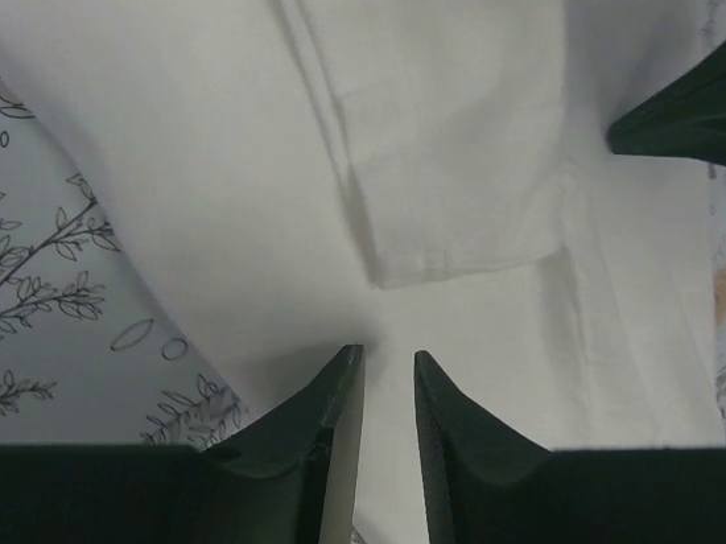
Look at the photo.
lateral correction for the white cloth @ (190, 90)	Left.
